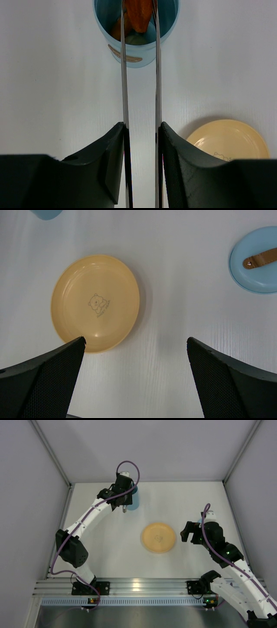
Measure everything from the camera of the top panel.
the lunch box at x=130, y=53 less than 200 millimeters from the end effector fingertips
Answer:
yes
